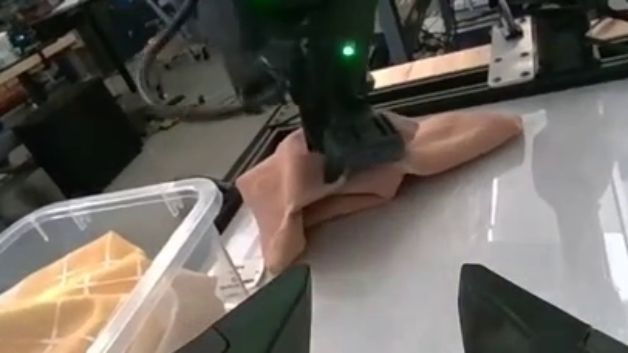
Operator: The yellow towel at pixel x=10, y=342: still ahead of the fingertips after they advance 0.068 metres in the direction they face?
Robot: yes
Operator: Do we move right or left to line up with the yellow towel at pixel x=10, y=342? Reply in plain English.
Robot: Left.
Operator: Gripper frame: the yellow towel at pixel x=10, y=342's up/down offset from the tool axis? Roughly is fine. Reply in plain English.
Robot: Should be 0.10 metres down.
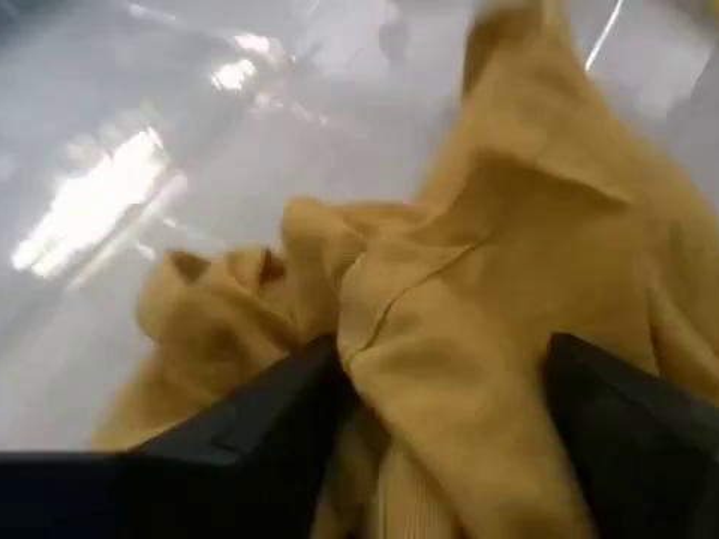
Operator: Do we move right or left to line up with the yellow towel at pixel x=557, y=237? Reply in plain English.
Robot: Right.
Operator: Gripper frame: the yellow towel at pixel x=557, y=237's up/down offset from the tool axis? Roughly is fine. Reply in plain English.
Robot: Should be 0.03 metres up.
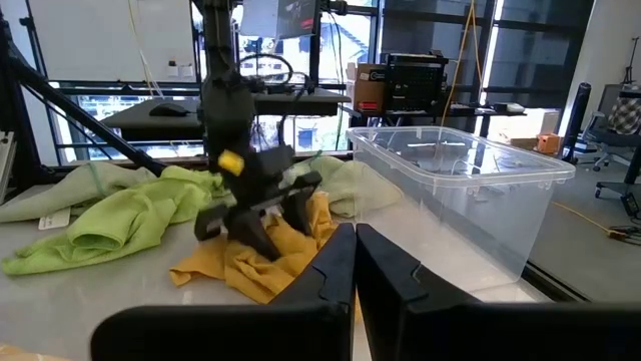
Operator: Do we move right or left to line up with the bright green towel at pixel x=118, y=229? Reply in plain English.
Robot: Left.
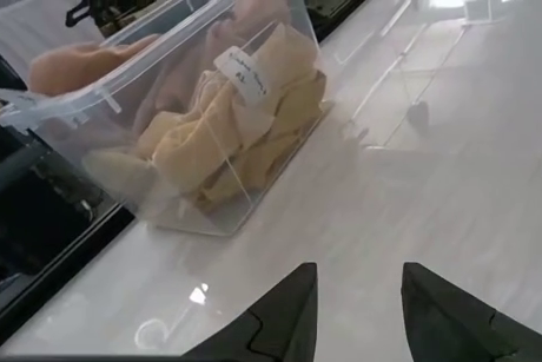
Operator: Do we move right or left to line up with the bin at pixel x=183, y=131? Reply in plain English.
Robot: Left.
